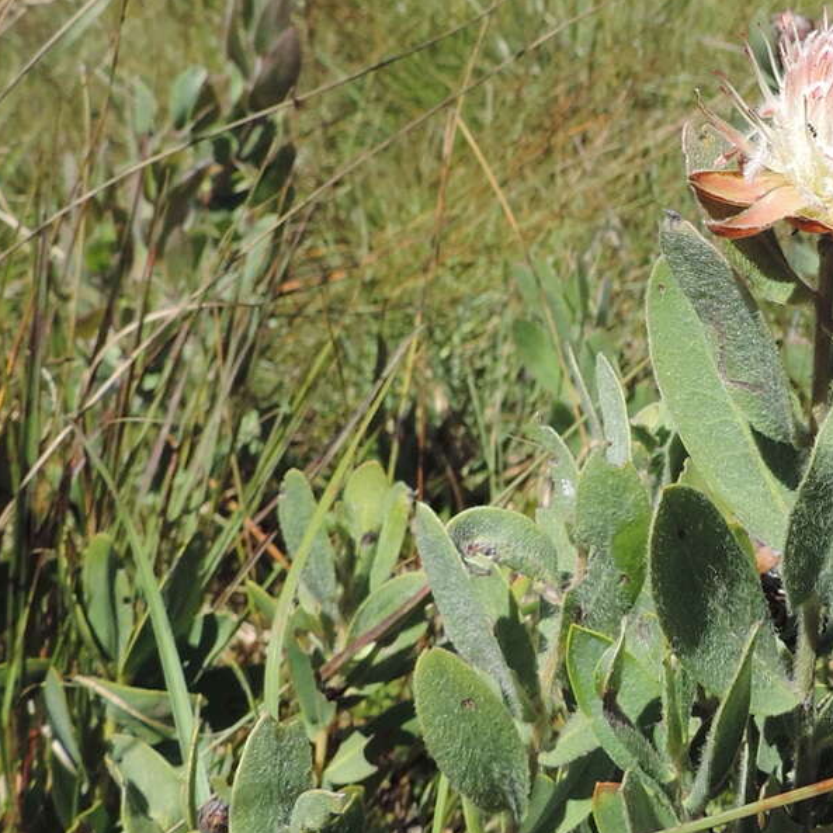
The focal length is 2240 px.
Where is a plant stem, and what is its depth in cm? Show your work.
Position in the image: (822, 323)
Endpoints: (814, 413), (829, 238)
Size in the image = sqrt((829 - 814)^2 + (413 - 238)^2) = 176 px
True size ≈ 3.5 cm
Depth = focal length * true size / size in the image = 2240 * 3.5 / 176 = 44.5 cm
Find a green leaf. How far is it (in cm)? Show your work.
Position in the image: (714, 413)
Endpoints: (653, 267), (777, 542)
Size in the image = sqrt((777 - 653)^2 + (542 - 267)^2) = 302 px
True size ≈ 6.3 cm
Depth = focal length * true size / size in the image = 2240 * 6.3 / 302 = 46.7 cm
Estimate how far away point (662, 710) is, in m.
0.454
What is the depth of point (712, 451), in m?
0.471
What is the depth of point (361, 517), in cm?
59.4
